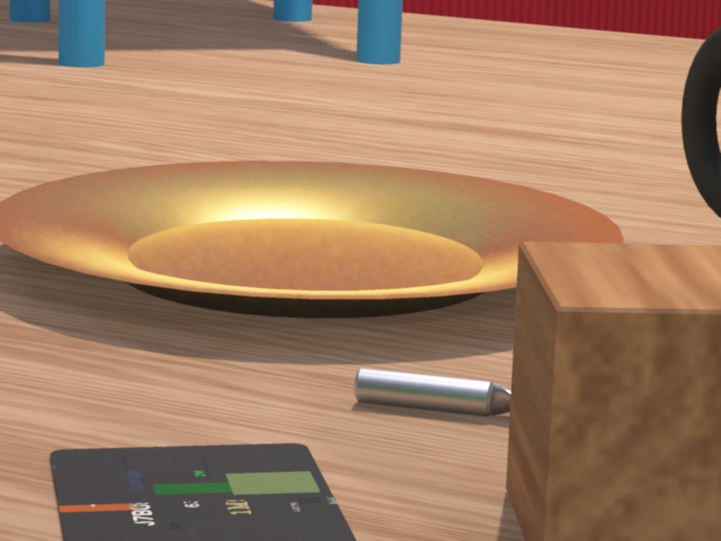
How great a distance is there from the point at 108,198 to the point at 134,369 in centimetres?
14.3

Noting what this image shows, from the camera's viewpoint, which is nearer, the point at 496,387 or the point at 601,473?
the point at 601,473

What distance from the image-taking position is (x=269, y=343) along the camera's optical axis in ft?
1.790

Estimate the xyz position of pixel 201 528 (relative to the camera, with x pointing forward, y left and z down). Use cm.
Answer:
(41.4, 3.0, 4.9)

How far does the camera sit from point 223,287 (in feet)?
1.802

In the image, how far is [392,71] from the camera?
39.38 inches

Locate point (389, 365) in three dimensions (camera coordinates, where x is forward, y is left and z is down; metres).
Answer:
(0.530, -0.007, 0.023)

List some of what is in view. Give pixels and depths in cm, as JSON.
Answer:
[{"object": "plate", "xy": [295, 234], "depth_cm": 64.8}]

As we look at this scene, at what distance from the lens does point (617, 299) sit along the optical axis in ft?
1.272

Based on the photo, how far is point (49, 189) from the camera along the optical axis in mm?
649

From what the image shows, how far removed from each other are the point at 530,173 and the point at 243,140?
0.113 metres

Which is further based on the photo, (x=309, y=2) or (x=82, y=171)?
(x=309, y=2)

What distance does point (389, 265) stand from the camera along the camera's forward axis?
61.3cm

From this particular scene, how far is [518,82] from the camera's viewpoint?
3.215 ft

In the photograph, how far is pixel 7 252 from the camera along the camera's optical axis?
0.630 meters

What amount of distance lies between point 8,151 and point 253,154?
87mm

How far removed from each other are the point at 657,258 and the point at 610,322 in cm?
4.2

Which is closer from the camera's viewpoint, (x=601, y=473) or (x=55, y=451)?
(x=601, y=473)
